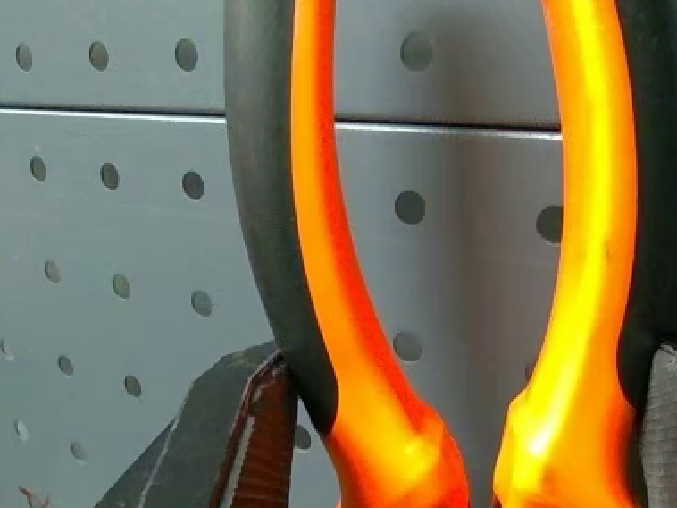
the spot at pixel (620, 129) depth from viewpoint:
8.0 centimeters
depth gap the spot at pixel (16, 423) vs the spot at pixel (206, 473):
12.9 centimeters
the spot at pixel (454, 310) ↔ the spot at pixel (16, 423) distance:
13.9 centimeters
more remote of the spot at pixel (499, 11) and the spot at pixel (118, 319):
the spot at pixel (118, 319)
